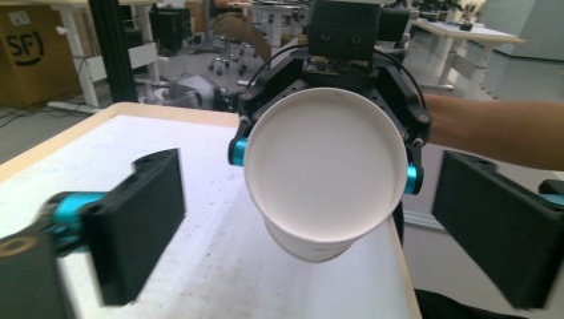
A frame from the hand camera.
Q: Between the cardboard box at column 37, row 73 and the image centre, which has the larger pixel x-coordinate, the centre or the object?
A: the centre
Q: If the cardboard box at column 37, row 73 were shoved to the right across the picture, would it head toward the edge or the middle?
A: the middle
